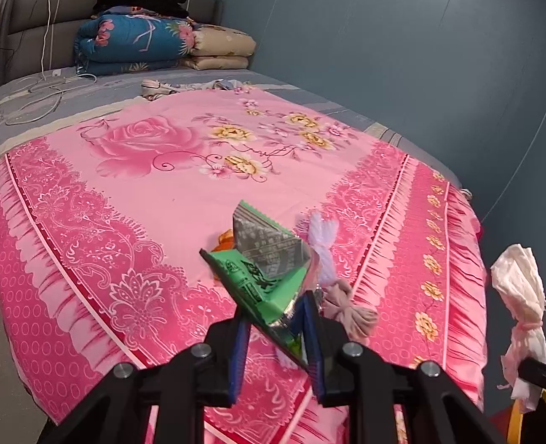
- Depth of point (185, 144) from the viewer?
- 55.7 centimetres
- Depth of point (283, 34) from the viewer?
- 160.7 centimetres
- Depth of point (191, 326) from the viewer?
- 24.7 centimetres
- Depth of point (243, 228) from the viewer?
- 13.7 centimetres
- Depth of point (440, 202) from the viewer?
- 71.4 centimetres
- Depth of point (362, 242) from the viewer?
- 45.1 centimetres
